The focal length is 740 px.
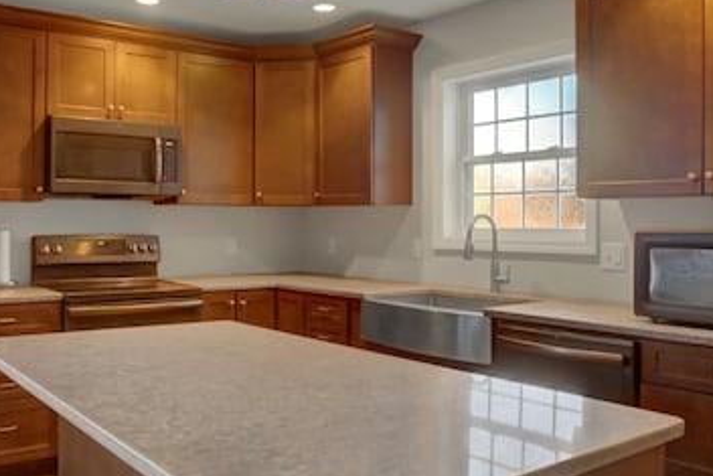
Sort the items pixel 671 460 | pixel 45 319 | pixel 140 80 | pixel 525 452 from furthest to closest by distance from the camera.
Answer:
1. pixel 140 80
2. pixel 45 319
3. pixel 671 460
4. pixel 525 452

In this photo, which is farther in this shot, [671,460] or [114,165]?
[114,165]

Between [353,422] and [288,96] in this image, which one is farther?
[288,96]

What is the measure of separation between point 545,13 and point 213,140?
200cm

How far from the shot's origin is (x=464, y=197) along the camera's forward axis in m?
4.18

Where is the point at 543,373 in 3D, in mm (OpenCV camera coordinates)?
(714, 521, 2885)

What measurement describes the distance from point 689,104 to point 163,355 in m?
2.05

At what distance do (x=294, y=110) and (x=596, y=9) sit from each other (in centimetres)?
201

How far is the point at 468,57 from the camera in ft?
13.1

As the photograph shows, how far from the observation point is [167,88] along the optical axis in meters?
4.24

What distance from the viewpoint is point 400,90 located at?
4.26 meters

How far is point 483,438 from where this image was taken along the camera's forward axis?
125 centimetres

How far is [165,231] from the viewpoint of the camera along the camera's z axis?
456 centimetres

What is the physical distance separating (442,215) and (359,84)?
2.87 feet

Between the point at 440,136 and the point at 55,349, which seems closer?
the point at 55,349

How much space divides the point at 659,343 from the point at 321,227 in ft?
9.16

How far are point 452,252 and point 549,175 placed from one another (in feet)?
2.24

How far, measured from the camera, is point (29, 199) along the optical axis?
3.79 m

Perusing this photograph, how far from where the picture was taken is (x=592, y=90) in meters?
3.05

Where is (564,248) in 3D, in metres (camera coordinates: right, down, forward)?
(0.98, 0.05, 3.57)

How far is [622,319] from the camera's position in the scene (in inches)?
109

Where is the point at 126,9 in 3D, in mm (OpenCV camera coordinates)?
(-1243, -1234, 3936)

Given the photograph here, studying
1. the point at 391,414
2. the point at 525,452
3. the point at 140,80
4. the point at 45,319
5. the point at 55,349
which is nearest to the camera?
the point at 525,452
